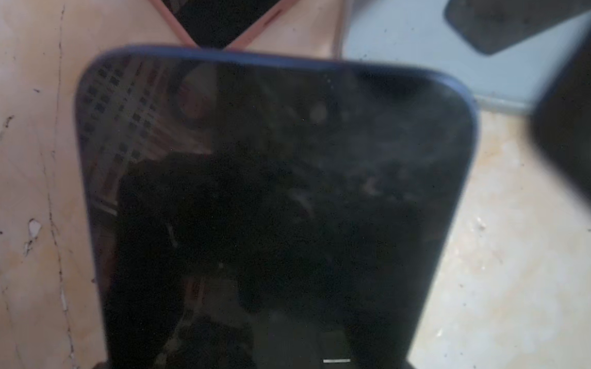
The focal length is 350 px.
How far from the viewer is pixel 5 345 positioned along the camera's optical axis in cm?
13.8

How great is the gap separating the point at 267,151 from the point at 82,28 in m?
0.146

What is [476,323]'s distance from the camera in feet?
0.545

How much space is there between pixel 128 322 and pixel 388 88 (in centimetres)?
7.0

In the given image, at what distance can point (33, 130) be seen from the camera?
146 mm

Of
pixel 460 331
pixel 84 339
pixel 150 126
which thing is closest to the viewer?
pixel 150 126

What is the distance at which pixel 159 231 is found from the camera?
0.066 metres

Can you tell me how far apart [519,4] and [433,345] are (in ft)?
0.430

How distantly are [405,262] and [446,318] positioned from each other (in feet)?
0.361

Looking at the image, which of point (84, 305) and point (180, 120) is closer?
point (180, 120)

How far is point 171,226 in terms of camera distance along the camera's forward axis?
66 millimetres

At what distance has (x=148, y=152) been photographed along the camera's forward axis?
2.36 inches

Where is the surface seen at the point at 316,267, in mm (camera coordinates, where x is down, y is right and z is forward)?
(16, 4, 72)

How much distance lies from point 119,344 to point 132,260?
0.023m

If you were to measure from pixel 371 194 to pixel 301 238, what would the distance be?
1.5 centimetres

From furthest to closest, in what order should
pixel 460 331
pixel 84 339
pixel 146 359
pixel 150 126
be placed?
pixel 460 331 → pixel 84 339 → pixel 146 359 → pixel 150 126

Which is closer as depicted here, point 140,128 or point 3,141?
point 140,128

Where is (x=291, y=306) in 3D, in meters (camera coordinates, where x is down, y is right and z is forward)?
(0.025, -0.001, 0.076)

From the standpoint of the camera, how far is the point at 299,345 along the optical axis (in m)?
0.080

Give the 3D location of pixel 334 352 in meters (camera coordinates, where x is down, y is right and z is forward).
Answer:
(0.036, 0.008, 0.081)

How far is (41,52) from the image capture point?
149 mm

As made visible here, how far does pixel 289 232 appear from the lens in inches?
2.70

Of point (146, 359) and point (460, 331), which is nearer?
point (146, 359)
